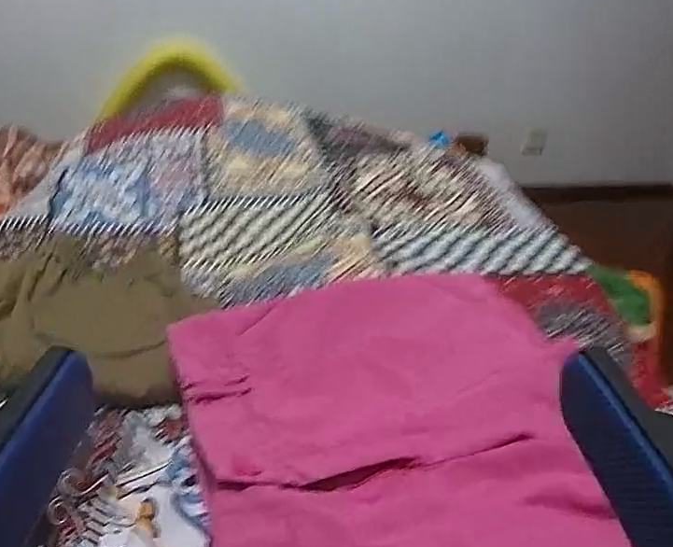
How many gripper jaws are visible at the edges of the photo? Two
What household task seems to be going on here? Folding clothes
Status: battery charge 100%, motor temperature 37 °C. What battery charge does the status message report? 100%
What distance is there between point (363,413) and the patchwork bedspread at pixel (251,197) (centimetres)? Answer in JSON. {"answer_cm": 42.6}
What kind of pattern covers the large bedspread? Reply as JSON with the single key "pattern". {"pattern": "patchwork"}
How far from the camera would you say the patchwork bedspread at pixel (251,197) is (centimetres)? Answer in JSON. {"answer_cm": 75.3}
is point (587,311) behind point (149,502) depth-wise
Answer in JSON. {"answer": true}
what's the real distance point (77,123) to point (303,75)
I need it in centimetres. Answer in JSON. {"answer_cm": 71.2}
